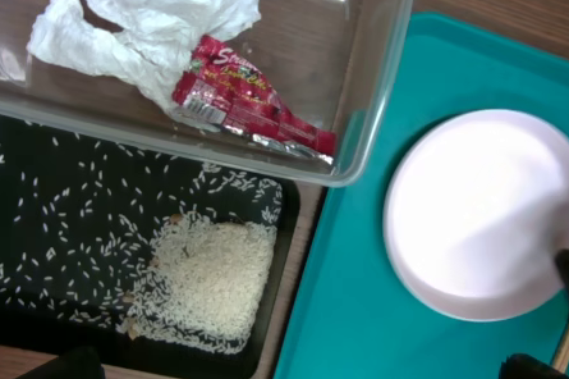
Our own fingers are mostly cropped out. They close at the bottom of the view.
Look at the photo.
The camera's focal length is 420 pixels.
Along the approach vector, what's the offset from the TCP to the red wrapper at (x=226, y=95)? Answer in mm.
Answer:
264 millimetres
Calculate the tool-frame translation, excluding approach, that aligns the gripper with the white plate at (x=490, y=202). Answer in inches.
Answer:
6.8 inches right, 3.1 inches down
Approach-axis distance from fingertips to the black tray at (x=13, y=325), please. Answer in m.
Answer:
0.208 metres
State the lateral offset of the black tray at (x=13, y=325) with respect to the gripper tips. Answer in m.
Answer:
0.249 metres left
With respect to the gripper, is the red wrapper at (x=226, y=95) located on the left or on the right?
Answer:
left
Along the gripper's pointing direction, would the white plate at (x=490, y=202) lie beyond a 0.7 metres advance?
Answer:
no
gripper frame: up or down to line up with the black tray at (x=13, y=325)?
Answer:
down
